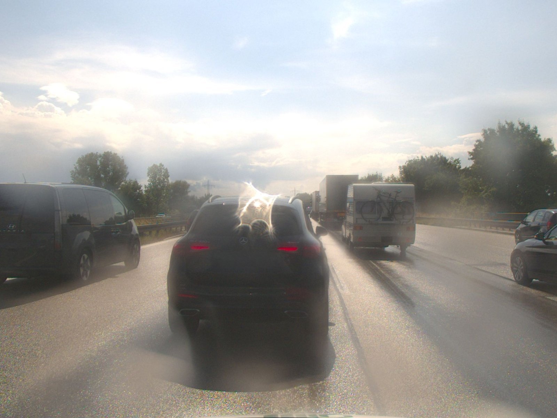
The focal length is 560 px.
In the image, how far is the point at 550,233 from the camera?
10.7 metres

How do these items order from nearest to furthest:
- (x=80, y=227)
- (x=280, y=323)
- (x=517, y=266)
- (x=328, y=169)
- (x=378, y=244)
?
1. (x=280, y=323)
2. (x=80, y=227)
3. (x=517, y=266)
4. (x=378, y=244)
5. (x=328, y=169)

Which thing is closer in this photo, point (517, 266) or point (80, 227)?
point (80, 227)

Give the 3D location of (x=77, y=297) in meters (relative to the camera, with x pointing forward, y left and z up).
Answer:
(9.53, 3.41, -1.43)

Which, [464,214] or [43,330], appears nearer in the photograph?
[43,330]

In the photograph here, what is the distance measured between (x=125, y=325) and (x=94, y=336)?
678 mm

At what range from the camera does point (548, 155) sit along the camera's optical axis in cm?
4781

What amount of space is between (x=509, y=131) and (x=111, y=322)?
50.4m

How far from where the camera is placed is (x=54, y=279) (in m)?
10.7

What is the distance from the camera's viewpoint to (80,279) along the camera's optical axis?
10923 mm

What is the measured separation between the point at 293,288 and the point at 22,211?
20.9ft

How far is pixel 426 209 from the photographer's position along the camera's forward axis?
75941 mm

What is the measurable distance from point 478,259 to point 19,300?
43.6 ft

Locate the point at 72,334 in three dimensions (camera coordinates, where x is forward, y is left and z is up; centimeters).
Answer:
(678, 248, -145)

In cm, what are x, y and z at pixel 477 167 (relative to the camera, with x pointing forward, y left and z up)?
(4985, -1767, 352)

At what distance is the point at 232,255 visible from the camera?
236 inches

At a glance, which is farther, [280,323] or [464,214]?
[464,214]

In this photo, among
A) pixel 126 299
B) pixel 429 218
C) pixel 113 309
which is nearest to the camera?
pixel 113 309

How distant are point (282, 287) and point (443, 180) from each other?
71169 mm

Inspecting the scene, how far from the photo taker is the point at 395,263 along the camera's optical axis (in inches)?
637

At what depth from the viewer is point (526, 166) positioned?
4743 cm

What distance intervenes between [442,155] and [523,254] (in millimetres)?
70252

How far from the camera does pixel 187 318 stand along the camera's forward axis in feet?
19.1
